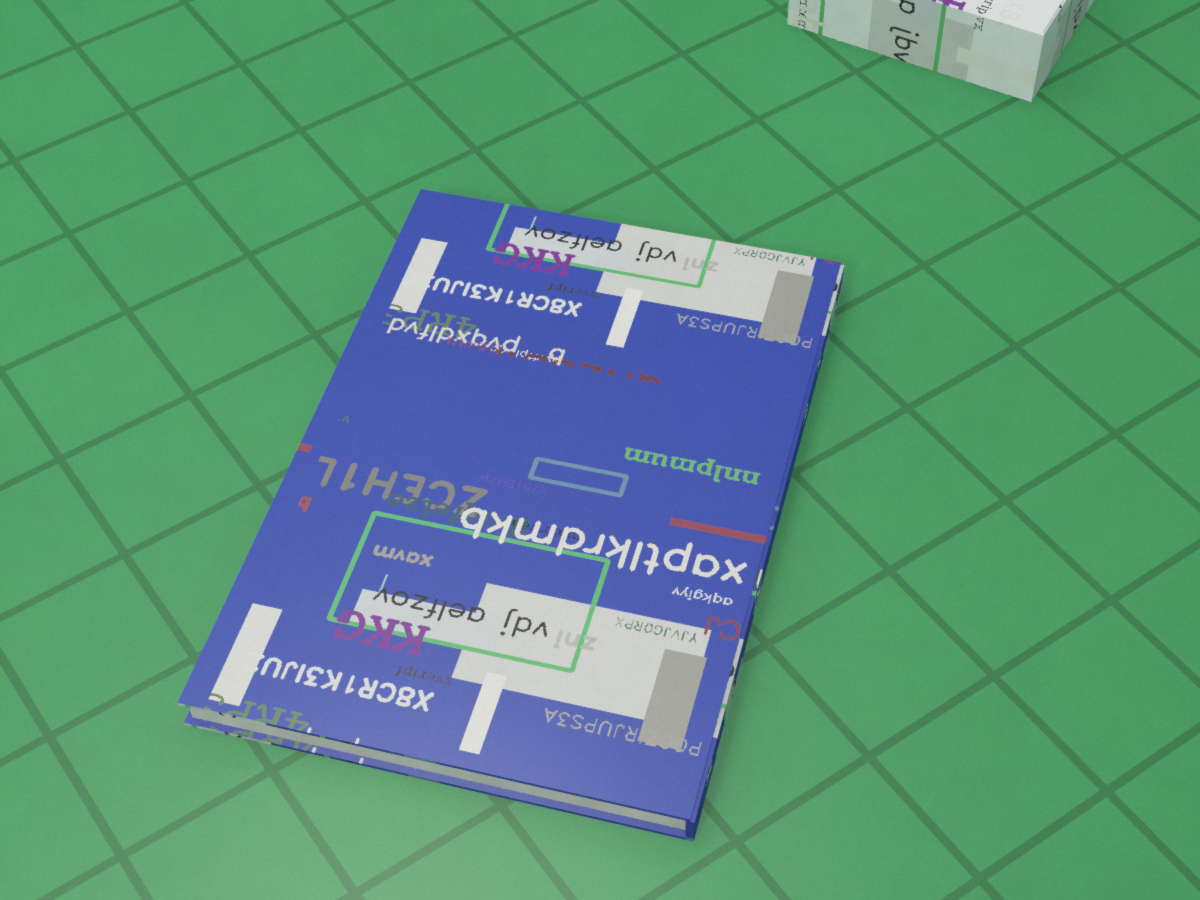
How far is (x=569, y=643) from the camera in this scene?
49.7 cm

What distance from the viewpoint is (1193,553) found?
1.718ft

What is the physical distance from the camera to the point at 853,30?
0.653 m

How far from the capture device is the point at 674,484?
1.733 ft

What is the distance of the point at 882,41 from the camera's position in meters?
0.650

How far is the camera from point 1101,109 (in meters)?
0.636

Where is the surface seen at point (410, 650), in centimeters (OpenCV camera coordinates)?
(-4.7, 4.9, 49.6)

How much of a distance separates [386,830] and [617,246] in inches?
7.61

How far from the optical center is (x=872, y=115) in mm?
636

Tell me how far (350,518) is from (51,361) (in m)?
0.113

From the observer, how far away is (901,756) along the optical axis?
48.6cm

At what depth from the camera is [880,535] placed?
0.529 meters

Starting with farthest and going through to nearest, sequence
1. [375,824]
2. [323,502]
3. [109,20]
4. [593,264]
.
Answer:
[109,20] > [593,264] > [323,502] > [375,824]

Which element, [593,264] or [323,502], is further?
[593,264]

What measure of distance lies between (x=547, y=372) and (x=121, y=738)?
151 mm

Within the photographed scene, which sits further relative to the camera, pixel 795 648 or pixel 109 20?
pixel 109 20

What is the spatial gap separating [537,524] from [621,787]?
0.081 meters

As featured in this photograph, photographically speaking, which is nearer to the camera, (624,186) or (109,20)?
(624,186)

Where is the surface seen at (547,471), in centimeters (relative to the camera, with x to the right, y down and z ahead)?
(-1.4, 0.6, 53.2)

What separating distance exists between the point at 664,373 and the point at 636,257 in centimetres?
4.6

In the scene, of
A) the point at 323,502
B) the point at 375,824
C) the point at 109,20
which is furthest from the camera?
the point at 109,20

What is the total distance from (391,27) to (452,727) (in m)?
0.280

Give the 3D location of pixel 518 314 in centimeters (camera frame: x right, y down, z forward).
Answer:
(-2.3, -3.8, 56.9)
